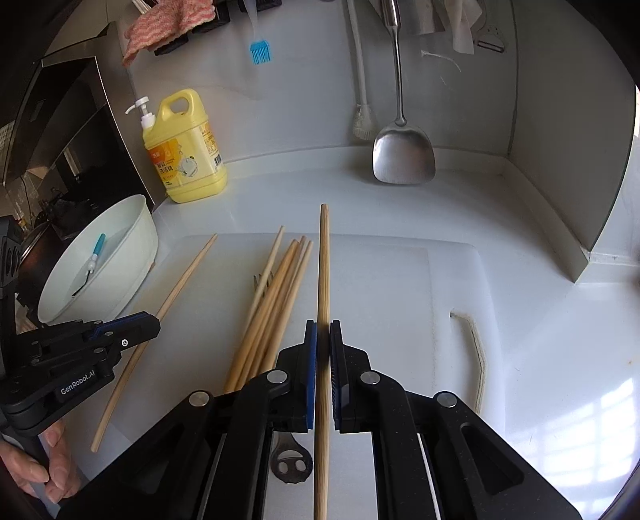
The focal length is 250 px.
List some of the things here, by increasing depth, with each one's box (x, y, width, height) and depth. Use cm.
1. white cutting board: [112, 234, 392, 285], 20.2 cm
2. metal spatula: [373, 0, 63, 184], 30.9 cm
3. yellow dish soap bottle: [126, 88, 102, 115], 33.9 cm
4. white cleaning brush: [346, 0, 32, 141], 34.6 cm

